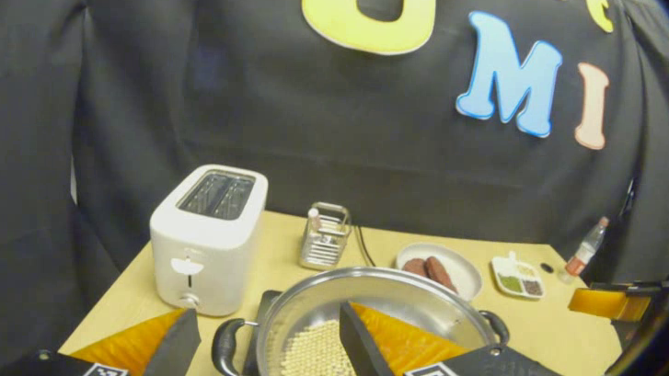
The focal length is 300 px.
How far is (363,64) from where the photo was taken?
45.4cm

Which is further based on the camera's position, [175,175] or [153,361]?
[175,175]

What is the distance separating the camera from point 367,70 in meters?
0.459

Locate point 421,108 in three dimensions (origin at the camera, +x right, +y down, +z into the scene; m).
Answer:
(0.155, -0.152, 0.480)

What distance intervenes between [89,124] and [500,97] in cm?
81.0

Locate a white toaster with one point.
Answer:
[208,241]

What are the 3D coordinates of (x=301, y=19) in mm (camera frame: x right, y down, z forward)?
(-40, -313, 410)

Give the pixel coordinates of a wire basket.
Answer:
(325, 236)

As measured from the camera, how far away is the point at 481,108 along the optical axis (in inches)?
18.93

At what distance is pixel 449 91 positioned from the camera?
18.22 inches

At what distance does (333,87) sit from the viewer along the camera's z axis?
0.469 metres

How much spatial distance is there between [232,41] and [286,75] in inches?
4.53

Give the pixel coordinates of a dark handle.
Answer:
[227, 349]

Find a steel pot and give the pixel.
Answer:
(328, 311)

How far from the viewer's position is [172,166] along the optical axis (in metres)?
0.483

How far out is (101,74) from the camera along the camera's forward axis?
1.267 feet

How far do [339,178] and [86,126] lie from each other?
0.523m

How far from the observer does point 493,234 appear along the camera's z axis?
58.8 cm

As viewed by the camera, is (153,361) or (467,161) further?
(467,161)

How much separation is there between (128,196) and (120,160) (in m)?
0.087
